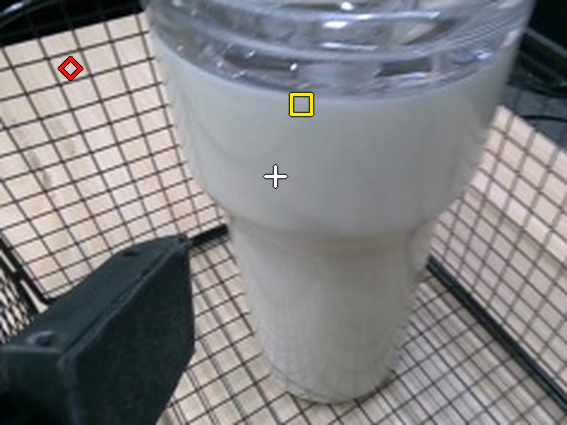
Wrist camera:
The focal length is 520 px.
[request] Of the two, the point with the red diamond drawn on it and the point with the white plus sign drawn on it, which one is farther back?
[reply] the point with the red diamond drawn on it
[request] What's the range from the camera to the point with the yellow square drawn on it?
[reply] 11.3 cm
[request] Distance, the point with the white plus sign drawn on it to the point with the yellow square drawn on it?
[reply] 2.4 cm
